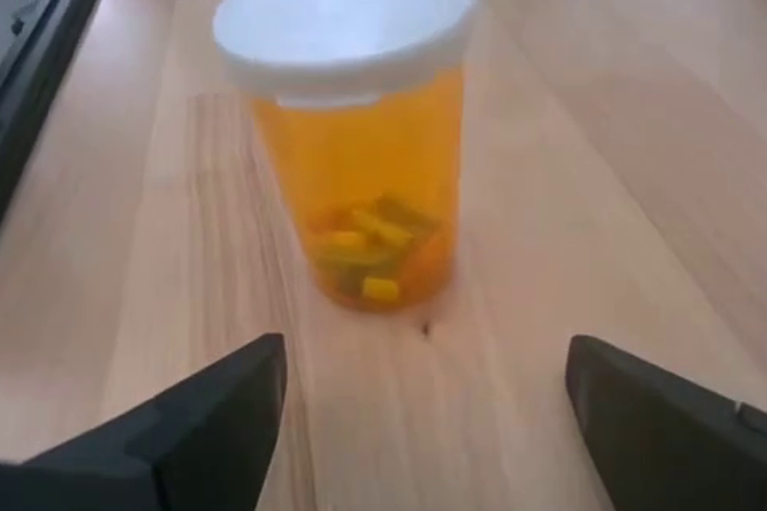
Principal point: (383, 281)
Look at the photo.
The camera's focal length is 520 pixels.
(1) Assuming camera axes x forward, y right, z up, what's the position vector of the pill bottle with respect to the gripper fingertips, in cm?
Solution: -3.1, -1.6, 5.2
